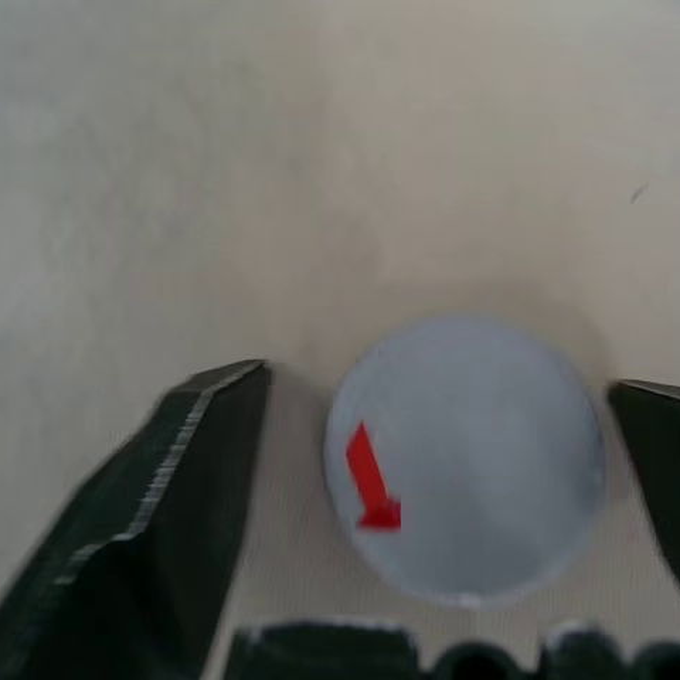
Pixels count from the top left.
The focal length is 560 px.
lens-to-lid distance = 9 cm.
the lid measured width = 5 cm.
